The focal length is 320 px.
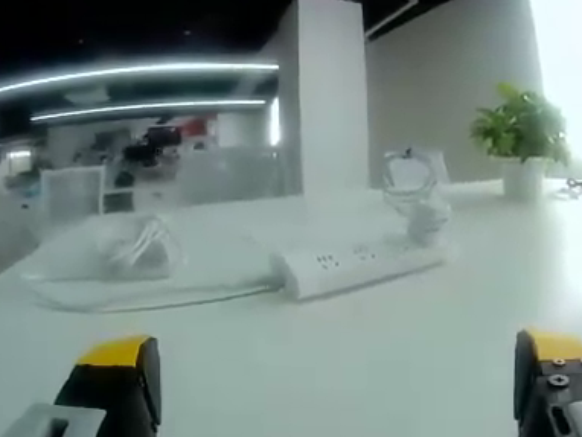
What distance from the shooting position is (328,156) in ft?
9.283

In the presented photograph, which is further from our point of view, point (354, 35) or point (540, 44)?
point (354, 35)

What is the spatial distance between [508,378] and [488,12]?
2.255 m

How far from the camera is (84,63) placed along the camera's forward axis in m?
3.210

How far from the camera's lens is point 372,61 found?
9.579ft

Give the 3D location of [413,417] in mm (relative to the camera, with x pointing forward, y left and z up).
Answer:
(138, -60, -108)

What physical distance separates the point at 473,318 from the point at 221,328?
20.1cm

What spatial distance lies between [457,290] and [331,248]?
0.454 ft

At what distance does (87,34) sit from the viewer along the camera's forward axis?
279.5cm

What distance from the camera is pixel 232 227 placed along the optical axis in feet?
1.820

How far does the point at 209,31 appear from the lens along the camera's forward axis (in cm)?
318.7

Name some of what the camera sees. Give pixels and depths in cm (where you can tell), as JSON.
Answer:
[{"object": "coiled white cable", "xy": [125, 253]}, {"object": "white desk", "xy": [331, 387], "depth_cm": 17.3}, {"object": "potted plant", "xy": [517, 131], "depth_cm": 71.2}, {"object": "white charger", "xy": [413, 207], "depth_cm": 35.3}, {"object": "white power strip", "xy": [354, 262], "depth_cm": 31.6}]

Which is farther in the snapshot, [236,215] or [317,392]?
[236,215]

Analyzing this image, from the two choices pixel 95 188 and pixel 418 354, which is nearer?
pixel 418 354

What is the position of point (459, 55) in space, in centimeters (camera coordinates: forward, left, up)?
(183.9, -117.5, 113.8)

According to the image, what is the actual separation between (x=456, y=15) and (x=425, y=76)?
58.0 cm

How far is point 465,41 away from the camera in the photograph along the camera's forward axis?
1746 millimetres

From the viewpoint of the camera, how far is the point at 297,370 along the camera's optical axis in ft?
0.628
